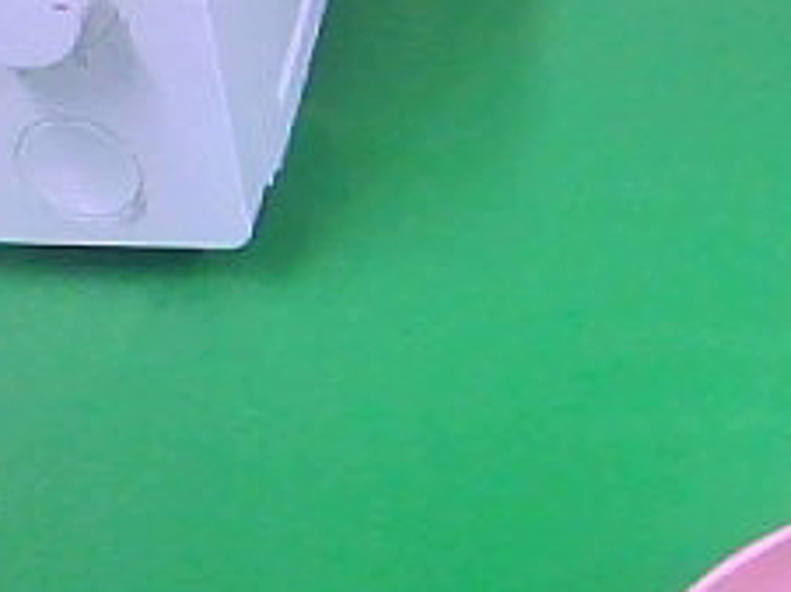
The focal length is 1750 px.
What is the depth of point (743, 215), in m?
0.540
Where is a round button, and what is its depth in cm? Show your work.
Pixel: (82, 169)
Endpoints: (19, 169), (141, 169)
Size in the image = 141 - 19 = 122 px
Real size ~ 3.5 cm
Distance from the camera = focal length * real size / size in the image = 1750 * 3.5 / 122 = 50.2 cm
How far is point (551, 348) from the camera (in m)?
0.503
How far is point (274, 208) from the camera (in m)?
0.548
